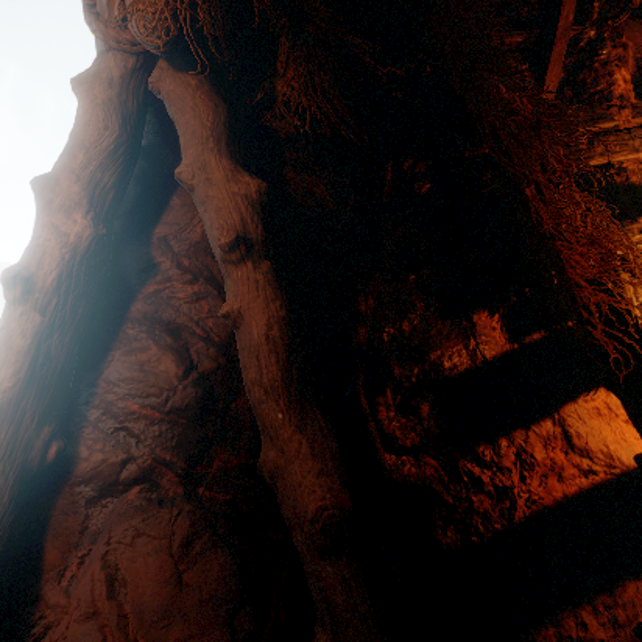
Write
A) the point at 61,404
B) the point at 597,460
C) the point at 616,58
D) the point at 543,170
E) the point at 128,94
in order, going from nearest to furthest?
the point at 61,404 < the point at 128,94 < the point at 543,170 < the point at 597,460 < the point at 616,58

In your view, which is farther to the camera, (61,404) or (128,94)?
(128,94)

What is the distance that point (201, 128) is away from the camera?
2654mm

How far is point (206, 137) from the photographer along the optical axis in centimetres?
264

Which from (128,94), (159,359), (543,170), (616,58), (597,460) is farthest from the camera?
(616,58)

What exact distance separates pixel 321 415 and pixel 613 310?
5.81ft

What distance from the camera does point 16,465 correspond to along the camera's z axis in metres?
2.12

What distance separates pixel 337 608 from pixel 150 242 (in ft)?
6.77

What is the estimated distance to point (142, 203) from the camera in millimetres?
3068

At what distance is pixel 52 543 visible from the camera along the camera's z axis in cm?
225

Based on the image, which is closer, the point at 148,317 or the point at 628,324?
the point at 148,317

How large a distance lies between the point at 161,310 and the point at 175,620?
1395mm

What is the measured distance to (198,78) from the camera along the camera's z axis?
2736 mm

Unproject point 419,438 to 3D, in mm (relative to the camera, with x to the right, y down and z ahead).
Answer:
(563, 664, 3119)

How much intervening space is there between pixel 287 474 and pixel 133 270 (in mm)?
1416

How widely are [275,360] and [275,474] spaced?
515 mm

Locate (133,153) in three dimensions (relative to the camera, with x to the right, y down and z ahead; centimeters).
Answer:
(-111, -99, 274)

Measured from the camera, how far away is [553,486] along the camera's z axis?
335 cm

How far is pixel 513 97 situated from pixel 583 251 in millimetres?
983

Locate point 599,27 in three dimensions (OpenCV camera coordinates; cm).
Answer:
(215, -230, 376)

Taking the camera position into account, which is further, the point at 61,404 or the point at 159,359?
the point at 159,359

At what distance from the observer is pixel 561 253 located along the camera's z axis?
9.47 ft

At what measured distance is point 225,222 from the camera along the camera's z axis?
2497 mm
